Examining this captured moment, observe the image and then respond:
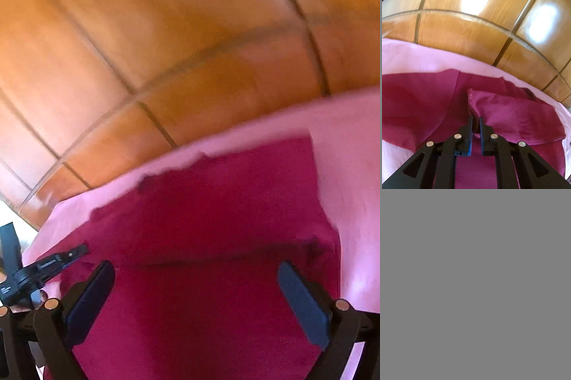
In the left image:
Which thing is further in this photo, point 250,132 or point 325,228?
point 250,132

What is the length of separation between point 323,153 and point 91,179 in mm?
685

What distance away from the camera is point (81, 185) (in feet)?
2.306

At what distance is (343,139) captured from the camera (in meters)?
0.227

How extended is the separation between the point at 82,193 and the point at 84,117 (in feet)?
1.148

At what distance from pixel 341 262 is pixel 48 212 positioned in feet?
3.949

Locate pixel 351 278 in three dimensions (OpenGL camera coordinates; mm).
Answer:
(132, -70, -117)

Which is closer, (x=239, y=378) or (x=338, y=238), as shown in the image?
(x=239, y=378)

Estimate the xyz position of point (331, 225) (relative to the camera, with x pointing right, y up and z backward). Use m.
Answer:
(0.130, -0.030, -0.155)

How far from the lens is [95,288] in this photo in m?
0.084

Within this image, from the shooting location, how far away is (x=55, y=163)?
0.632m

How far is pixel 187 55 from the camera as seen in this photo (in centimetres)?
35.4

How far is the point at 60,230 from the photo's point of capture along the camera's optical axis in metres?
0.639

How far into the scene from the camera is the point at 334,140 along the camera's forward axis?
237 mm

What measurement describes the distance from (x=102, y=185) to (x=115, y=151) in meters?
0.141

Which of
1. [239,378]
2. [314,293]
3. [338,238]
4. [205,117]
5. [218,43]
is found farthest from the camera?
[205,117]

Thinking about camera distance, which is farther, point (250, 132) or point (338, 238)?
point (250, 132)

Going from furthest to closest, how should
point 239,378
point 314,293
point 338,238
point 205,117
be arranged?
1. point 205,117
2. point 338,238
3. point 239,378
4. point 314,293

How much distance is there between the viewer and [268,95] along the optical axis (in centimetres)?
38.4

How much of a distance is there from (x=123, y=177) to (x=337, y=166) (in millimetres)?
534

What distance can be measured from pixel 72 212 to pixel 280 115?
0.716 meters

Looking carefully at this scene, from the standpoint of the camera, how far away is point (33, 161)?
641 millimetres

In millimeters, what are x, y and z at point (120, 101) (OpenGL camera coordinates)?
(-169, 219, -446)
